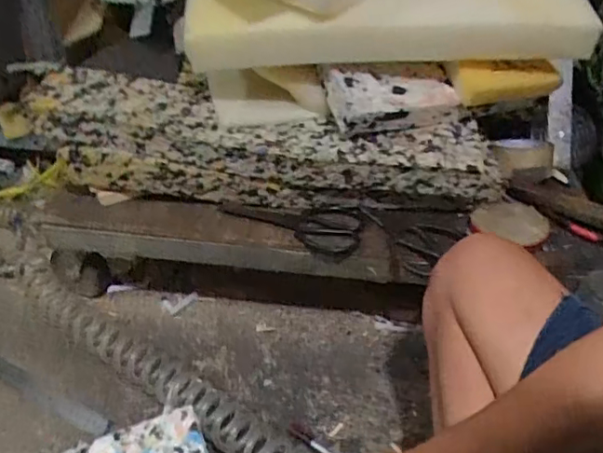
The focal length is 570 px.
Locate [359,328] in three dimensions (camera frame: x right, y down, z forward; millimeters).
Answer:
(93, 163, 908)

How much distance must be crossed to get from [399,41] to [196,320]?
1.704 feet

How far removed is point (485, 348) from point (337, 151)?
33.9 centimetres

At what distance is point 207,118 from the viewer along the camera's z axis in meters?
0.801

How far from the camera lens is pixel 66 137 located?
813mm

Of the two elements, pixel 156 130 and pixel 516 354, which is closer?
pixel 516 354

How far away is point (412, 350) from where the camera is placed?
87.3 cm

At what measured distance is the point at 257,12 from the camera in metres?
0.823

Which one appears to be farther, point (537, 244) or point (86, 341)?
point (86, 341)

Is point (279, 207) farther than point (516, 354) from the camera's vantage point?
Yes

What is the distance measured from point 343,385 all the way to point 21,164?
88.0 cm

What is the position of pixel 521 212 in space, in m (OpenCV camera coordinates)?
(0.321, -0.021, 0.826)

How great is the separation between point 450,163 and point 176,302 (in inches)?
19.45

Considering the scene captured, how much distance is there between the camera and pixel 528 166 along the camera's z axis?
2.886 feet

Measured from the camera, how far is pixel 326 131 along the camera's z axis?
2.669 ft

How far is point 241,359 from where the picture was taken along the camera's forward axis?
0.854 metres

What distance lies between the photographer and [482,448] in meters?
0.329

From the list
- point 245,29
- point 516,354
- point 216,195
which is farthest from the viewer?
point 216,195

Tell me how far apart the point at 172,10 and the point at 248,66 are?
0.264 metres

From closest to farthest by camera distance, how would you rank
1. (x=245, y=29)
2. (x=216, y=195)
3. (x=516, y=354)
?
1. (x=516, y=354)
2. (x=245, y=29)
3. (x=216, y=195)

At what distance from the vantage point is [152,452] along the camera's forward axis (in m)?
0.665

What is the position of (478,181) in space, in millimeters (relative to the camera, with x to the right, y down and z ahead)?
(247, -63, 790)

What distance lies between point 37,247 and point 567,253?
2.857ft
